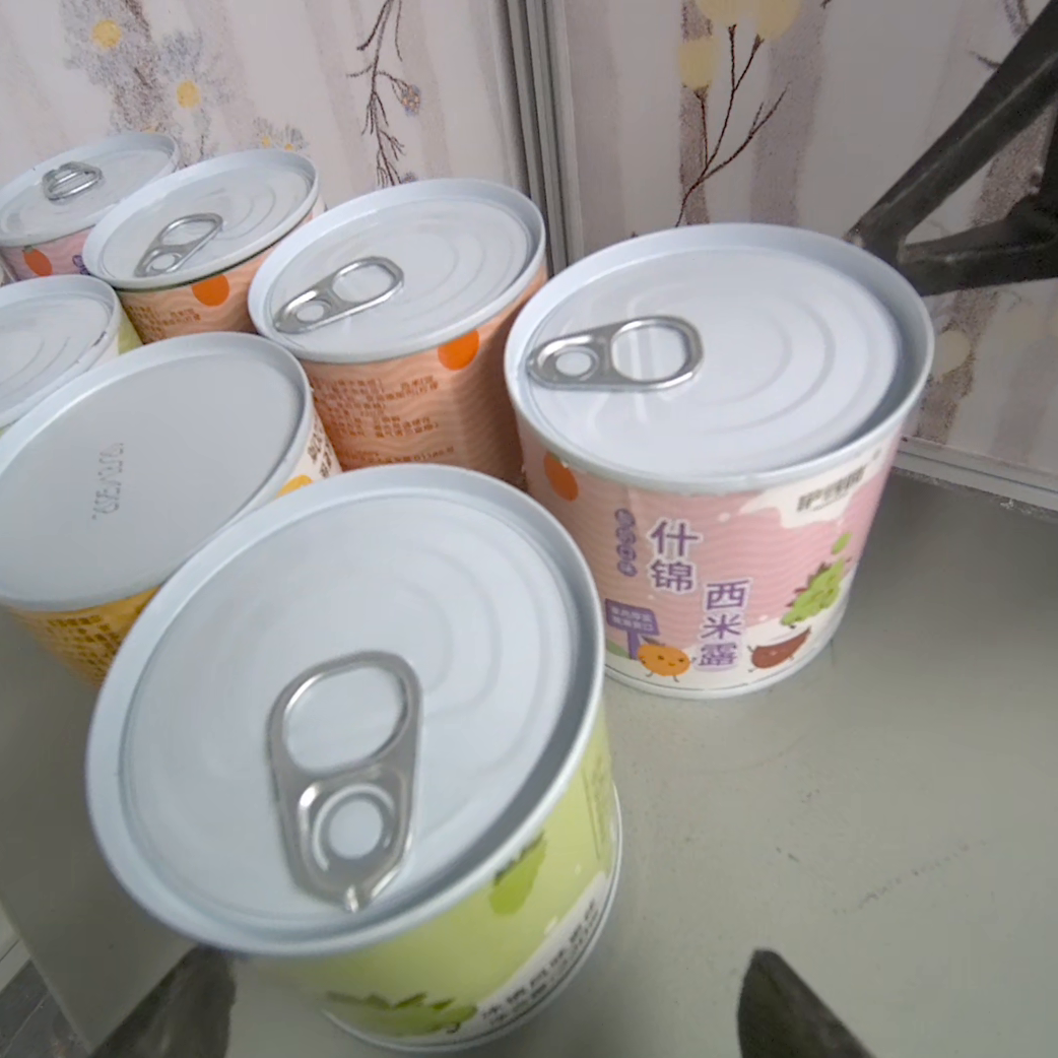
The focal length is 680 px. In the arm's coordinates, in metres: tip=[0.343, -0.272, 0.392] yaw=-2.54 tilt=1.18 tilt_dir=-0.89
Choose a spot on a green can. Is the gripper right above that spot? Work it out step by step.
Green can: at (360, 740)
Where the gripper would land: (477, 975)
Error right in the picture ≈ -0.010 m
Error up in the picture ≈ 0.021 m
Picture right, in the arm's axes = (cos(yaw), sin(yaw)) = (cos(-2.54), sin(-2.54)) = (-0.824, -0.566)
Picture up, in the arm's axes = (-sin(yaw), cos(yaw)) = (0.566, -0.824)
Move = error right * picture right + error up * picture up = -0.010 * (-0.824, -0.566) + 0.021 * (0.566, -0.824) = (0.020, -0.012) m
Target = tip + move = (0.343, -0.272) + (0.020, -0.012) = (0.363, -0.284) m
Length of the move = sqrt(0.020^2 + (-0.012)^2) = 0.023 m
Lined up (within 0.02 m)? 0.023 >= 0.02, so no
